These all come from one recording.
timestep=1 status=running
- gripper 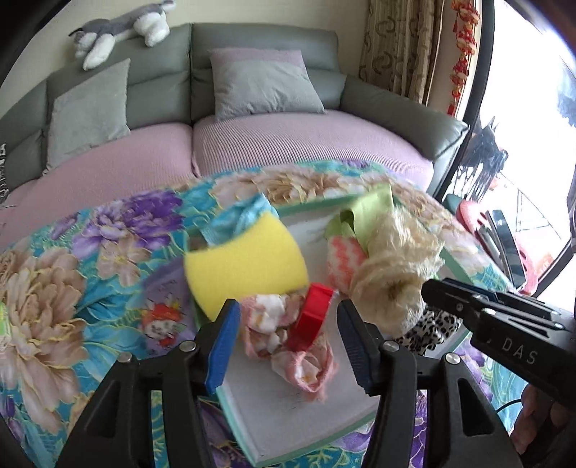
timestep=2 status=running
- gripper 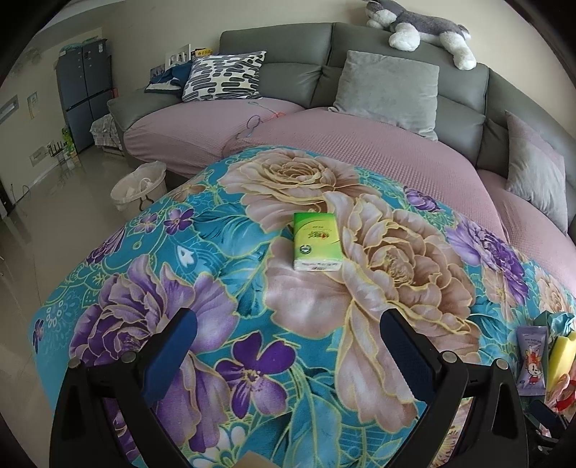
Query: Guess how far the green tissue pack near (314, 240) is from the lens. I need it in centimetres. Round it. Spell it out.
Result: twenty-two centimetres
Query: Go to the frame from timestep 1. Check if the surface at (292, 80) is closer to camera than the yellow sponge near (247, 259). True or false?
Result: false
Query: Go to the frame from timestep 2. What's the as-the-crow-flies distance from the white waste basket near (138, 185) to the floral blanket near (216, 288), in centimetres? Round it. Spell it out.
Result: seventy-eight centimetres
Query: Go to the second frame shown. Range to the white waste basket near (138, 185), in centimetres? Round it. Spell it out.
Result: seventy-one centimetres
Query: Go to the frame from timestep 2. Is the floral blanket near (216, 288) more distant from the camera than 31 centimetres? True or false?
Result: false
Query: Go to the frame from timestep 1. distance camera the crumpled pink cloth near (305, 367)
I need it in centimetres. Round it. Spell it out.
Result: fifteen centimetres
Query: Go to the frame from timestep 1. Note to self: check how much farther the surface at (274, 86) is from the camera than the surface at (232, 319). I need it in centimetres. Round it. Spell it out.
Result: fifty-two centimetres
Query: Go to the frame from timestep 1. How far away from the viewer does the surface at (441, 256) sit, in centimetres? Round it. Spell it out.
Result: twenty-four centimetres
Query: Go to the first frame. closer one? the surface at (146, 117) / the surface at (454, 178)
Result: the surface at (146, 117)
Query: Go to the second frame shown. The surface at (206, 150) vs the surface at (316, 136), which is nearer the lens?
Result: the surface at (316, 136)
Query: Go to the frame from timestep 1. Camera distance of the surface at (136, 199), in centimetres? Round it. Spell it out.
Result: thirty-one centimetres
